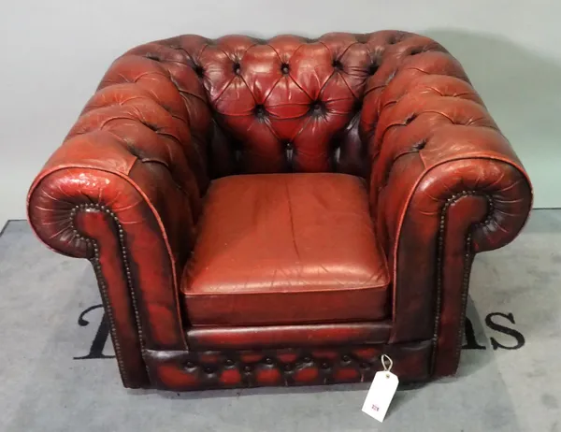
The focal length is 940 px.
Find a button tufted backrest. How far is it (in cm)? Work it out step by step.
Pixel: (284, 95)
Edges: (127, 53), (444, 50)
Span in the image = √((444 - 127)² + (53 - 50)²) = 317 px
Actual span ≈ 85.3 cm
Depth = focal length × actual span / span in the image = 940 × 85.3 / 317 = 252.9 cm
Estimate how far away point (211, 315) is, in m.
2.139
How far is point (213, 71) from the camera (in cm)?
251.2
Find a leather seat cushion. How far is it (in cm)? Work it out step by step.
Pixel: (286, 253)
Edges: (191, 259), (380, 248)
Span in the image = √((380 - 191)² + (259 - 248)²) = 189 px
Actual span ≈ 43.8 cm
Depth = focal length × actual span / span in the image = 940 × 43.8 / 189 = 217.8 cm
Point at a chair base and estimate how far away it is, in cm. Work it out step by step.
Pixel: (284, 366)
Edges: (150, 371), (430, 360)
Span in the image = √((430 - 150)² + (371 - 360)²) = 280 px
Actual span ≈ 66.6 cm
Depth = focal length × actual span / span in the image = 940 × 66.6 / 280 = 223.6 cm
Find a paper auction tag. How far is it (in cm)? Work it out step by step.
Pixel: (381, 392)
Edges: (373, 417), (390, 358)
Span in the image = √((390 - 373)² + (417 - 358)²) = 61 px
Actual span ≈ 14.3 cm
Depth = focal length × actual span / span in the image = 940 × 14.3 / 61 = 220.4 cm
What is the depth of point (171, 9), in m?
2.680
